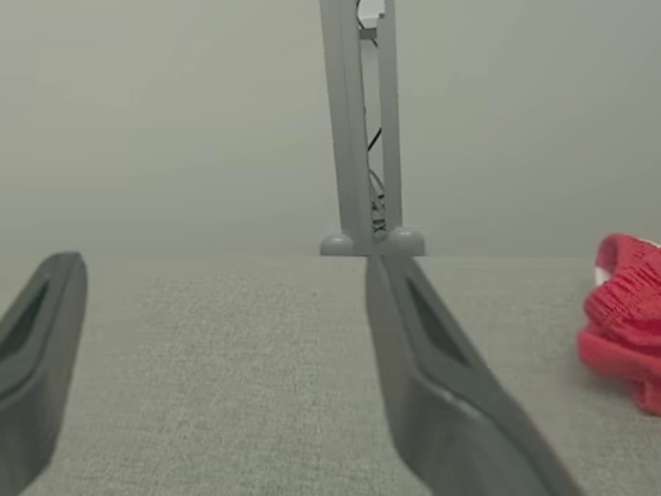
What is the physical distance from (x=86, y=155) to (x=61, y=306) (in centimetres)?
73.5

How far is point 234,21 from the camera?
26.81 inches

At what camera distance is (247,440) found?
0.312 m

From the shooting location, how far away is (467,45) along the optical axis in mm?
682

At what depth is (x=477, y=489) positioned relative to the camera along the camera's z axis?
2.99 inches

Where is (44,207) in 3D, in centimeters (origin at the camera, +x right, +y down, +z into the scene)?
(-34.7, -4.5, 81.7)

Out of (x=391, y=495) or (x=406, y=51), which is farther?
(x=406, y=51)

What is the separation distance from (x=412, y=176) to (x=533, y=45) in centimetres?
17.7

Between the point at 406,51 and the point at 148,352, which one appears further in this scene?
the point at 406,51

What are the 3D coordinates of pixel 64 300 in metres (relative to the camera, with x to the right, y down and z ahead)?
(-0.035, 0.007, 0.091)

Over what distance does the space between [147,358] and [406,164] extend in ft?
1.468

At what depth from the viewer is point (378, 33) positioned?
684 millimetres

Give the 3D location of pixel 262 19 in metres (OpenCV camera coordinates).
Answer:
(-0.065, -0.227, 0.678)

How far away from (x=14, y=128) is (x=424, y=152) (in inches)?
18.33

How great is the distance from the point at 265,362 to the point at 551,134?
46.6 cm

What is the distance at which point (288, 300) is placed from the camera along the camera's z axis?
0.422 meters

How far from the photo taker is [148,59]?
71.0 cm

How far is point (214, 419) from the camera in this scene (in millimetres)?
325

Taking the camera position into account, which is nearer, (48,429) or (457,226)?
(48,429)

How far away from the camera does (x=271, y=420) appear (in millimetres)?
322

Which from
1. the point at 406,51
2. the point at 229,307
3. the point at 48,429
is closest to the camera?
the point at 48,429

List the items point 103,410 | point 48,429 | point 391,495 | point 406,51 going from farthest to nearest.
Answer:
1. point 406,51
2. point 103,410
3. point 391,495
4. point 48,429

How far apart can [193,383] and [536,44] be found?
490 millimetres
